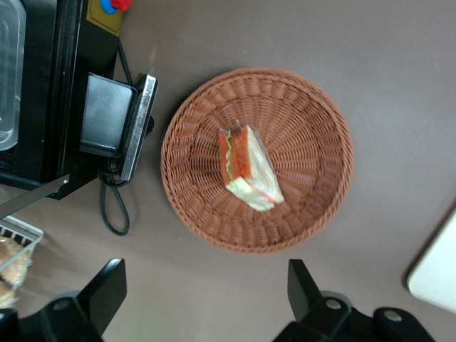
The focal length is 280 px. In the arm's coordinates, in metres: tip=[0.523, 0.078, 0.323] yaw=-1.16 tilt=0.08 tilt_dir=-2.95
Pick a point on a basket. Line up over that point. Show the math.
Basket: at (313, 122)
Spot straight below the gripper: (222, 175)
Error right in the picture ≈ 0.142 m
Error up in the picture ≈ 0.065 m
Picture right, in the arm's axes = (cos(yaw), sin(yaw)) = (cos(-1.16), sin(-1.16)) = (0.399, -0.917)
Picture up, in the arm's axes = (-sin(yaw), cos(yaw)) = (0.917, 0.399)
Move = error right · picture right + error up · picture up = 0.142 · (0.399, -0.917) + 0.065 · (0.917, 0.399) = (0.116, -0.104) m
Target = tip + move = (0.523, 0.078) + (0.116, -0.104) = (0.639, -0.026) m
Length of the move = √(0.116² + (-0.104)²) = 0.156 m
Lined up already (within 0.02 m)? 0.156 ≥ 0.02, so no
